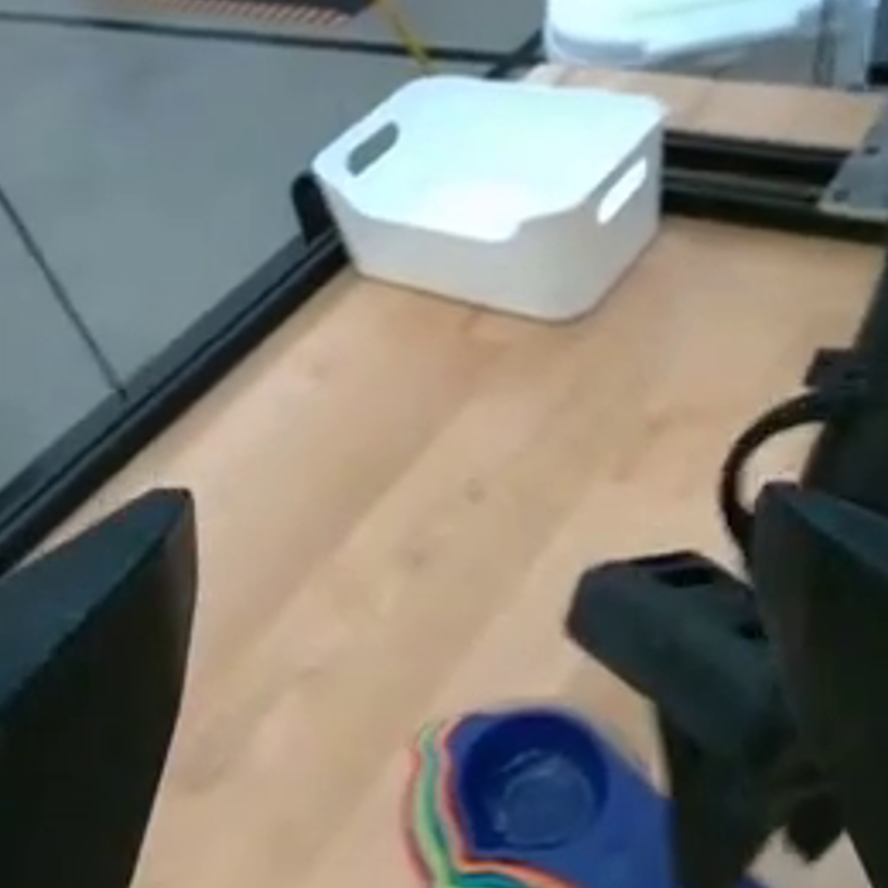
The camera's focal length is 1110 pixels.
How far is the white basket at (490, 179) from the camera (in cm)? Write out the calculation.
Real span ≈ 21.7 cm
Edge pixels: (314, 178), (657, 214)
Apparent span = √((657 - 314)² + (214 - 178)²) = 345 px
Depth = focal length · real span / apparent span = 1110 · 21.7 / 345 = 69.8 cm
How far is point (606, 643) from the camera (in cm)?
23.4
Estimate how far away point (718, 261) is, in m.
0.675
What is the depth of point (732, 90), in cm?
81.7
